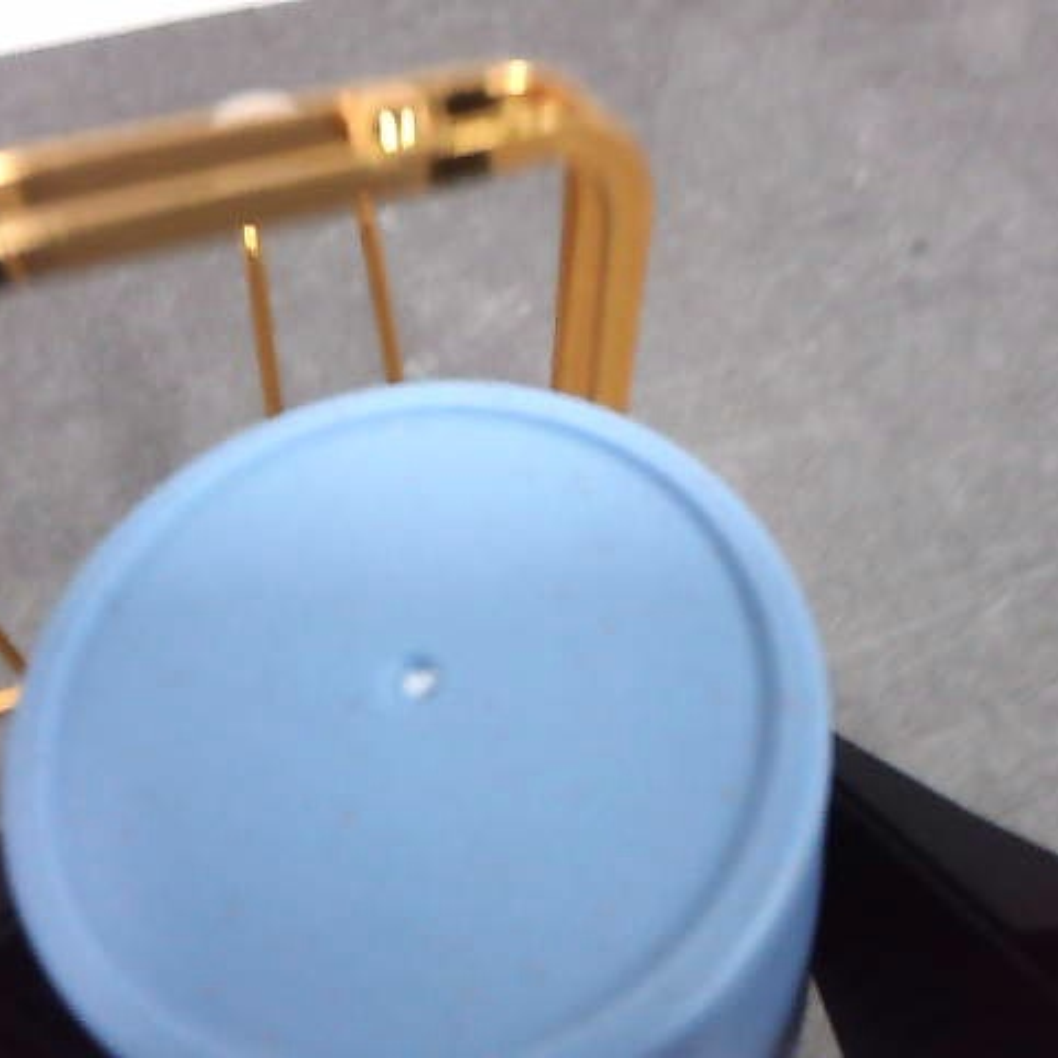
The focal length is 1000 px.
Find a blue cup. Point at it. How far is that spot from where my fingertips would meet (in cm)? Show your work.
Where the fingertips would meet: at (489, 732), depth ≈ 13.3 cm
Blue cup: at (422, 732), depth ≈ 7.3 cm
Forward = object depth - fingertip depth = 7.3 - 13.3 = -6.0 cm
Right of the fingertips ≈ -0.5 cm
Down from the fingertips ≈ -1.2 cm
Distance = √(forward² + right² + down²) = √((-6.0)² + (-0.5)² + (-1.2)²) = 6.1 cm
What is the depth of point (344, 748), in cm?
7.2
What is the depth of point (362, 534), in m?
0.08
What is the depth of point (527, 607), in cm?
7.8
